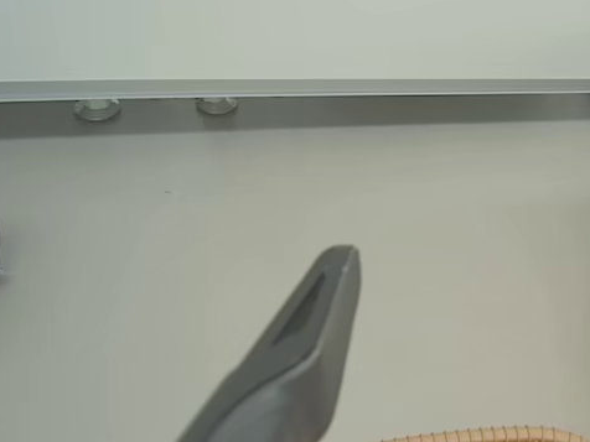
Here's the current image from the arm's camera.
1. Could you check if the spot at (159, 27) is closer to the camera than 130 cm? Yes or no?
Yes
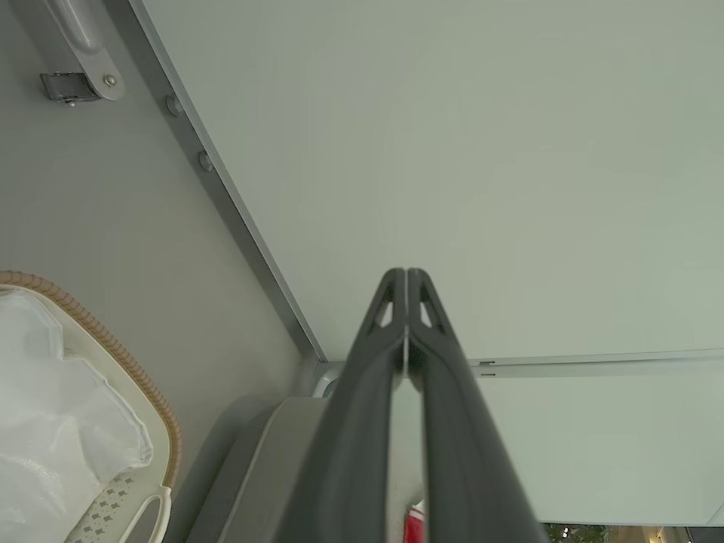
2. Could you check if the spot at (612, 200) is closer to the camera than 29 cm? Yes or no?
No
